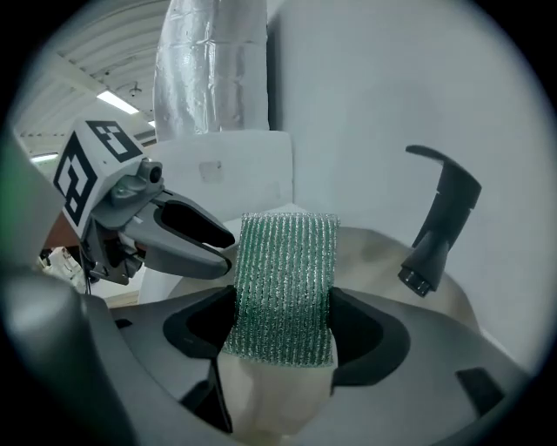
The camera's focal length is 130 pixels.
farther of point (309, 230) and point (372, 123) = point (372, 123)
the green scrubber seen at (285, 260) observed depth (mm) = 87
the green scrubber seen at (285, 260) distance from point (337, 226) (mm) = 46
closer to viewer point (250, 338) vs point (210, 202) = point (250, 338)
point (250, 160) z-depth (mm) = 355
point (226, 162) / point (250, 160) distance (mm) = 67
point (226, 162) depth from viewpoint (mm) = 328
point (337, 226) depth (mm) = 94
